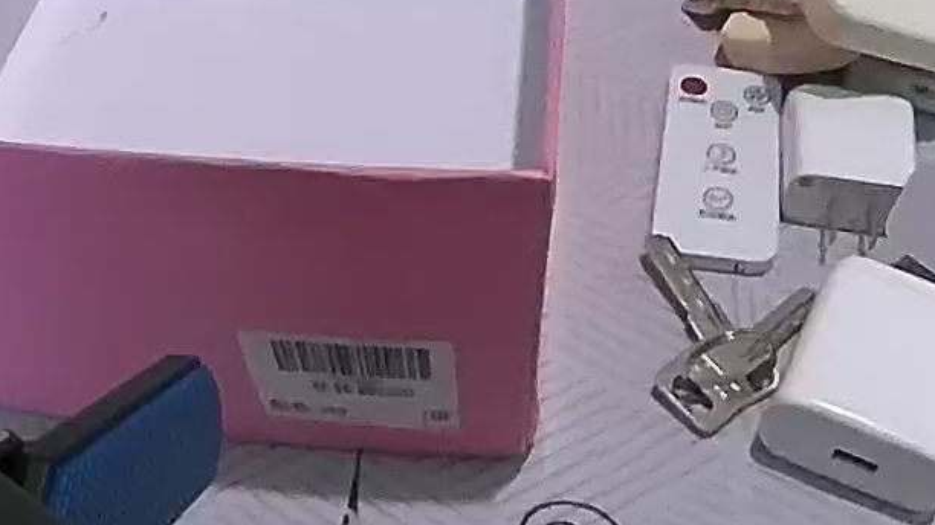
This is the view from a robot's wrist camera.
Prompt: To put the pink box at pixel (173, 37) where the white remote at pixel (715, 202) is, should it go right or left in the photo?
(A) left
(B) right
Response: B

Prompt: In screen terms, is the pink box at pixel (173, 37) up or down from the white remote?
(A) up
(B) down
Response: A

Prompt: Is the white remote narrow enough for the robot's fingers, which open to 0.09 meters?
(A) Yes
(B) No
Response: A

